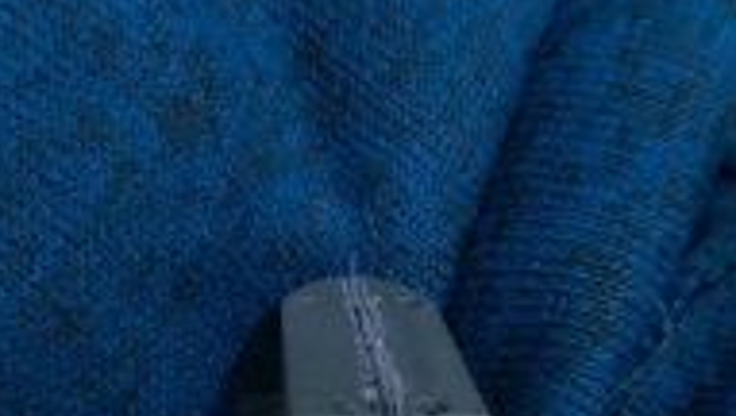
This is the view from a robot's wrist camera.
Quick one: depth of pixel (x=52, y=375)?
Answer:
9.7 centimetres
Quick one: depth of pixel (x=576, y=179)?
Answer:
14.0 centimetres
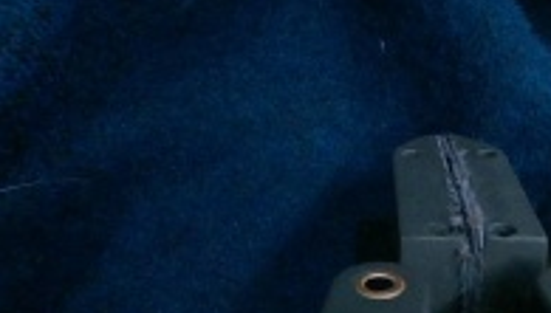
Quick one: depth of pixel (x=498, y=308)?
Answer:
7.3 centimetres
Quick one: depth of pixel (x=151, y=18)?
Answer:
12.2 centimetres
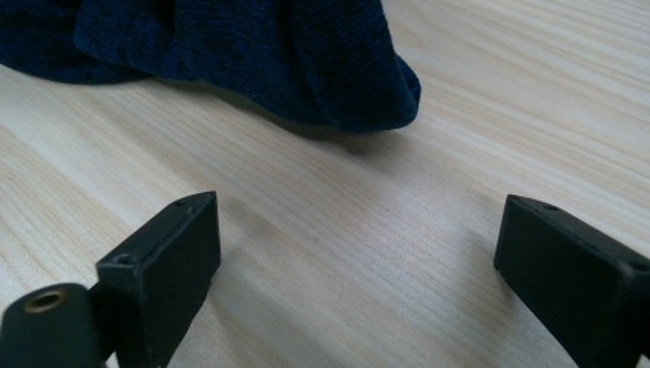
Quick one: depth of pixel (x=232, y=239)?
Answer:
10.6 centimetres
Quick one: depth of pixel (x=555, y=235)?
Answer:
6.5 centimetres
